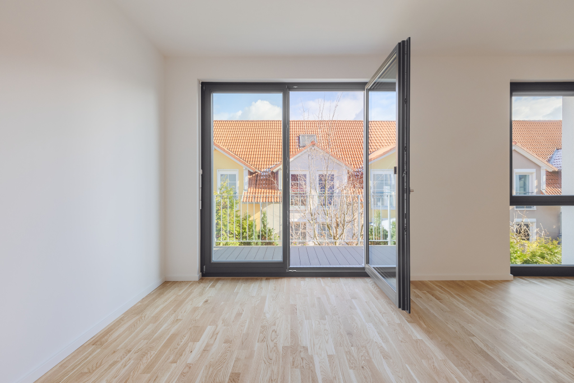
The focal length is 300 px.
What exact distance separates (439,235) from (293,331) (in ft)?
6.85

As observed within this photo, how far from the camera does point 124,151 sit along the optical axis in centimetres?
244

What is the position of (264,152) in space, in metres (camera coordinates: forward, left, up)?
(4.09, 0.31, 0.54)

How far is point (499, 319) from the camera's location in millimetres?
2260

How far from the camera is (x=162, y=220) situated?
3.21 meters

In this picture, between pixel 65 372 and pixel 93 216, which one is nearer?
pixel 65 372

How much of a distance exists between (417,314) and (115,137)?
2757 mm

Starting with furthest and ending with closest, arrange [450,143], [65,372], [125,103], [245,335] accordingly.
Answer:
[450,143] → [125,103] → [245,335] → [65,372]

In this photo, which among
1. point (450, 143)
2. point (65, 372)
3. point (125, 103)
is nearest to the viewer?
point (65, 372)

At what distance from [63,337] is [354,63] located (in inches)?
135

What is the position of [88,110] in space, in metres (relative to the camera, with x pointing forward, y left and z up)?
(1.99, 1.34, 0.55)

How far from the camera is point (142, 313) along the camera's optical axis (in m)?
2.40

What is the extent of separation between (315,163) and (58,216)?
3.66 meters

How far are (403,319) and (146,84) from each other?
10.0ft

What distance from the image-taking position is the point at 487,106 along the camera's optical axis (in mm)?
3248

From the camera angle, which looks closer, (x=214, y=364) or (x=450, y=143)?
(x=214, y=364)

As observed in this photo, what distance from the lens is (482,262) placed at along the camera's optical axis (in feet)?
10.7

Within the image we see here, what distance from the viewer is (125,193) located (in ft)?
8.06

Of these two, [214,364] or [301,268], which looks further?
[301,268]

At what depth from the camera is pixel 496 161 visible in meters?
3.25

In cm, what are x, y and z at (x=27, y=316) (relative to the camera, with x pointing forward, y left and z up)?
(152, 133, -64)

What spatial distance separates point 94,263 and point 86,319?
363mm

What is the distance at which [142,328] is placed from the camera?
6.98ft
